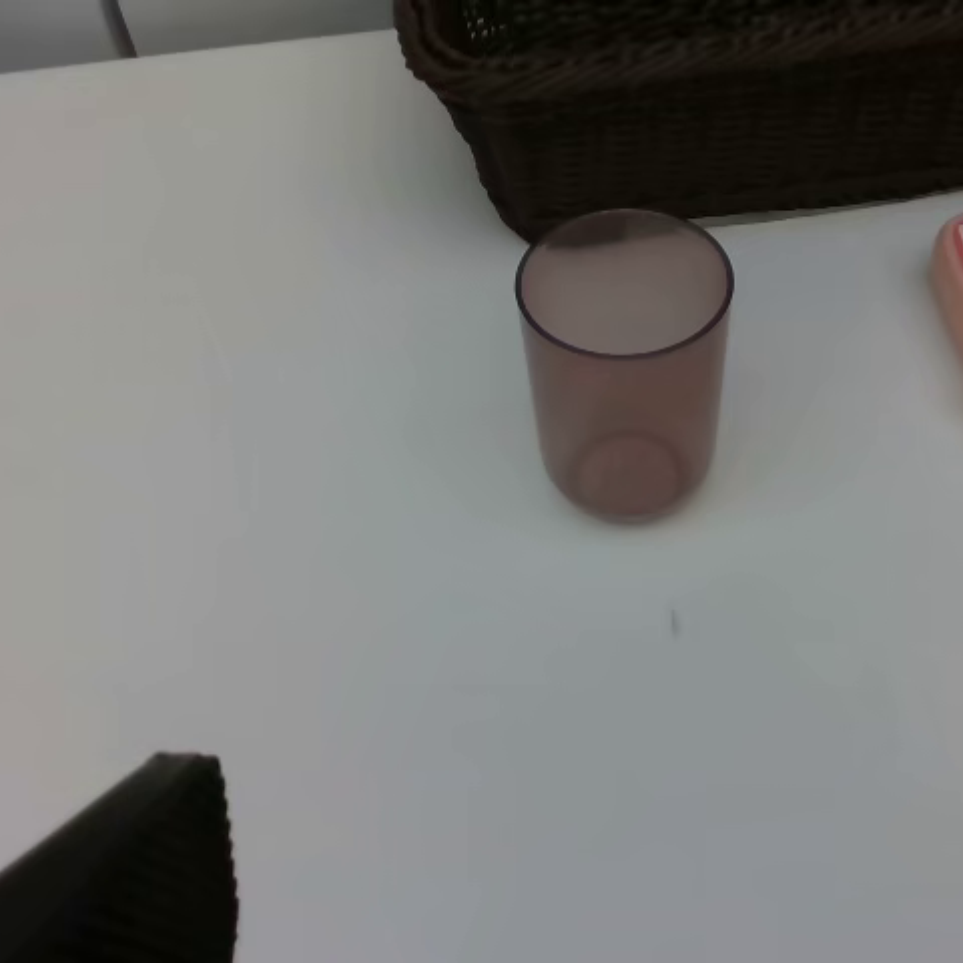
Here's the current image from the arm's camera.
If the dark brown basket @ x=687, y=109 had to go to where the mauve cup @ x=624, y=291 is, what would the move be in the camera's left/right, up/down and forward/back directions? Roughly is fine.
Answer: 0.03 meters left, then 0.08 meters down, then 0.06 meters back.
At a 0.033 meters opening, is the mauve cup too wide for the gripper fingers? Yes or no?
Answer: Yes.
